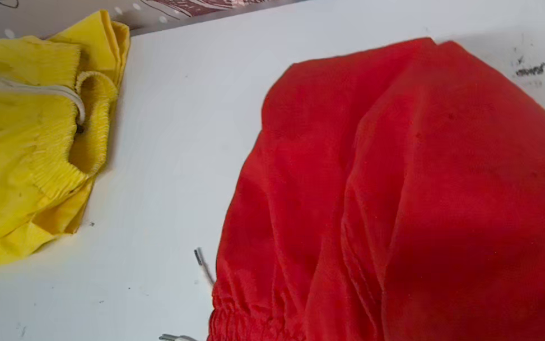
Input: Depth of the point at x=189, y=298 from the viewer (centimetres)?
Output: 35.9
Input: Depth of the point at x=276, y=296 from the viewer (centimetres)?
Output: 28.0
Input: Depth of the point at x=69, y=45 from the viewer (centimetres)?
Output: 55.7
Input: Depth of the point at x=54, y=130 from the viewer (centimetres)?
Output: 50.2
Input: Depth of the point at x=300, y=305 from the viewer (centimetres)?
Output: 25.3
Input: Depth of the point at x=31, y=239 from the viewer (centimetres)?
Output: 44.2
